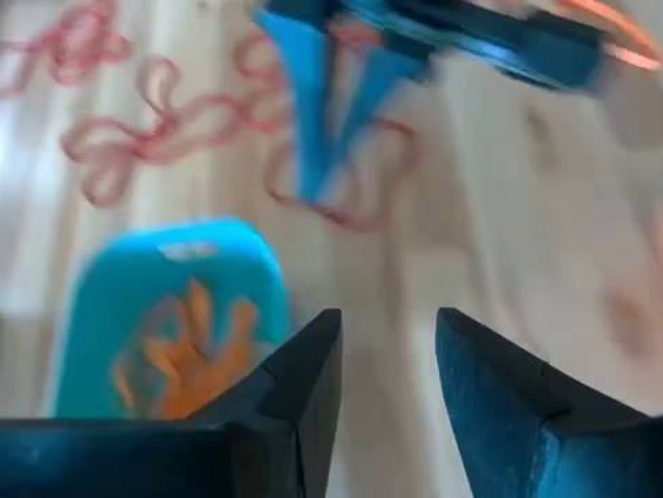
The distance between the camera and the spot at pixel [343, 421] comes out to 23.0 cm.
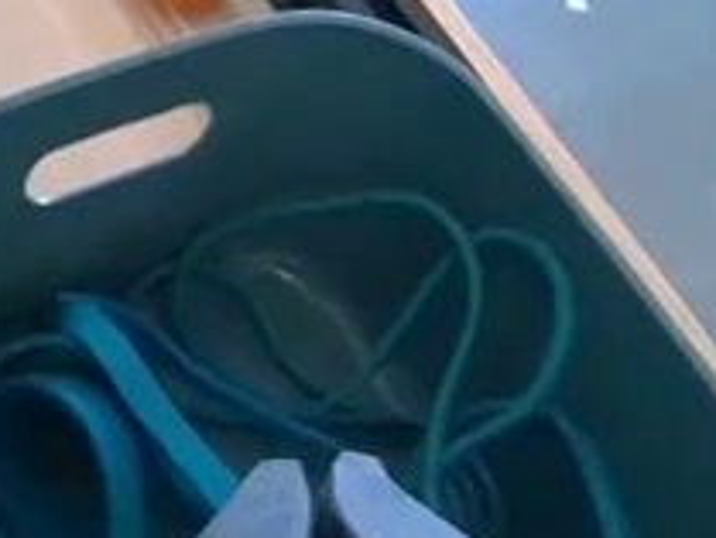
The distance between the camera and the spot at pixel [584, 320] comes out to 17.7 cm.
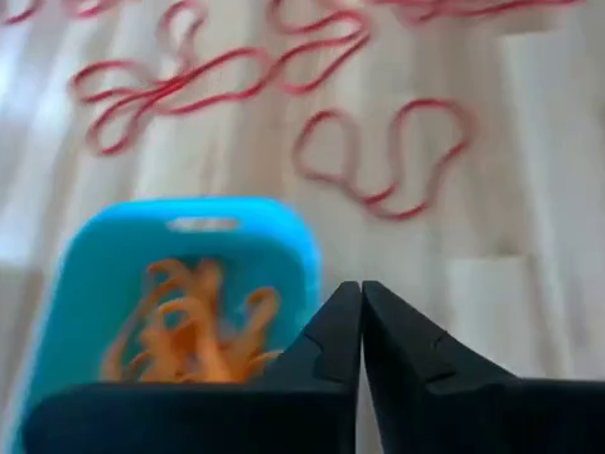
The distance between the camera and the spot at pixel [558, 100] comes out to 21.9 cm.
